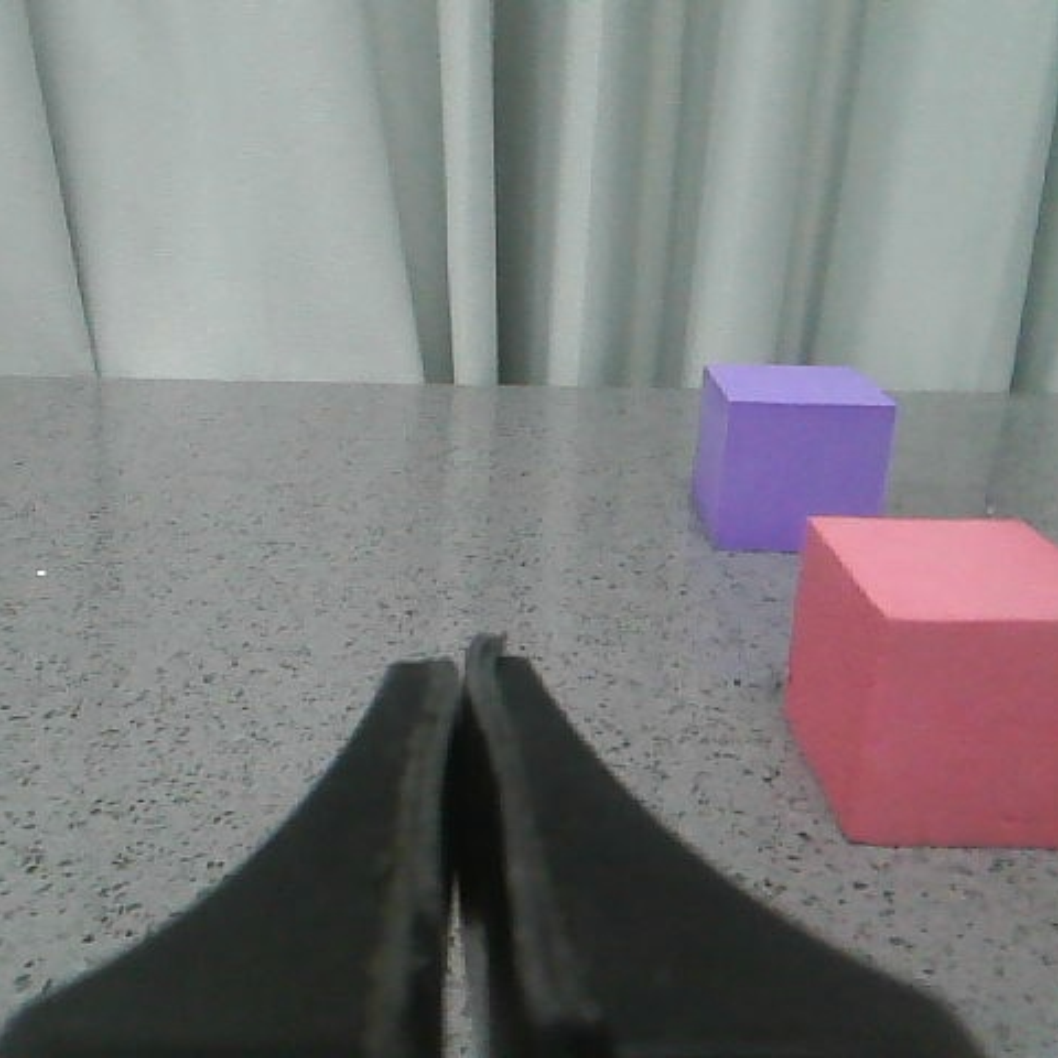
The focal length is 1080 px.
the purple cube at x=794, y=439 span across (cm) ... 7.2
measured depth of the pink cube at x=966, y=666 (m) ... 0.239
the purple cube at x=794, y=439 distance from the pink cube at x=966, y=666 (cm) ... 17.3
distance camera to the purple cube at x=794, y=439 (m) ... 0.401
